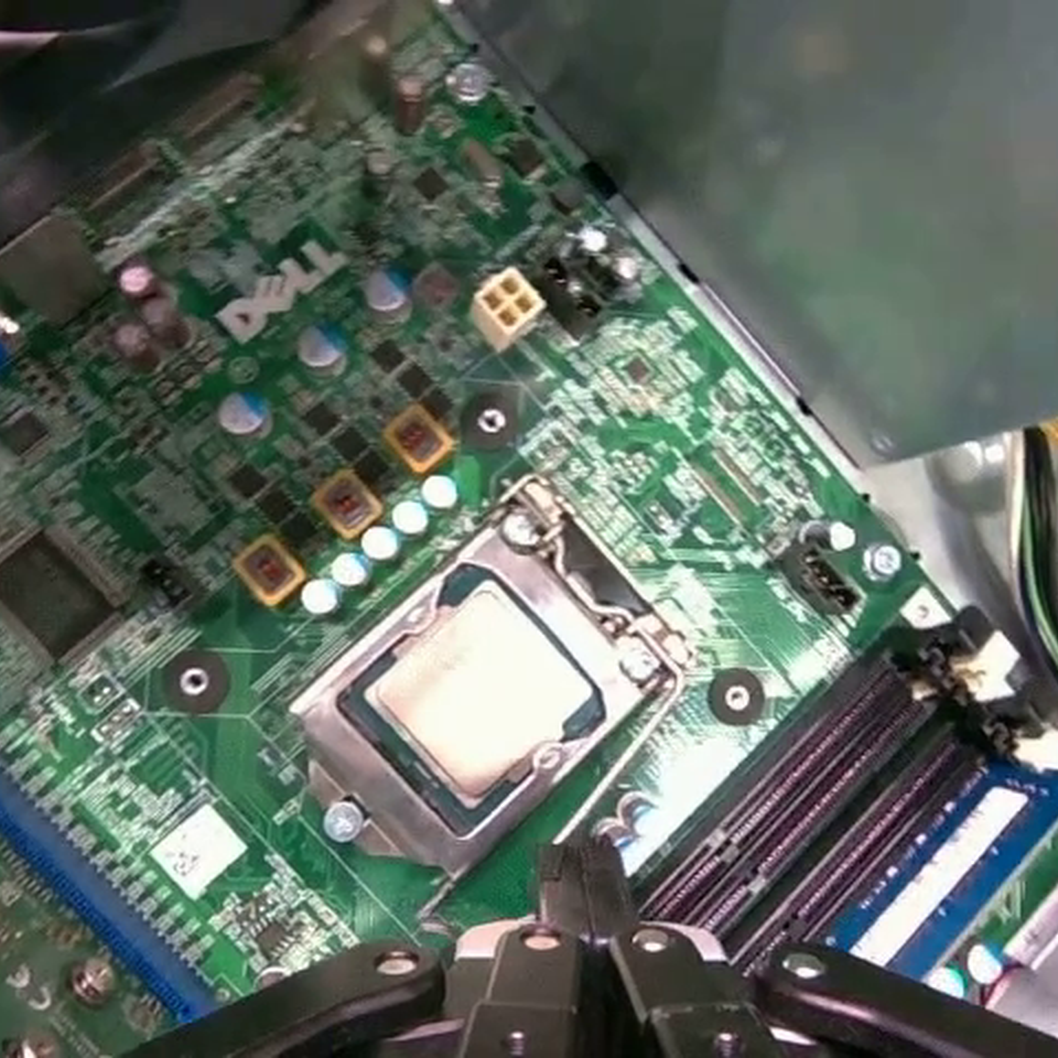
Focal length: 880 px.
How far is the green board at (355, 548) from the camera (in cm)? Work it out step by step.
Real span: about 15.9 cm
Edge pixels: (58, 820), (662, 268)
Span in the image = sqrt((662 - 58)^2 + (820 - 268)^2) = 818 px
Depth = focal length * real span / span in the image = 880 * 15.9 / 818 = 17.1 cm
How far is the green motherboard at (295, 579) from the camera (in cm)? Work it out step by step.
Real span: about 16.1 cm
Edge pixels: (29, 797), (673, 271)
Span in the image = sqrt((673 - 29)^2 + (797 - 271)^2) = 832 px
Depth = focal length * real span / span in the image = 880 * 16.1 / 832 = 17.0 cm
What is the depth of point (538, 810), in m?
0.170
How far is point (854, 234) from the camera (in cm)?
14.6
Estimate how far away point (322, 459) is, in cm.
17.0
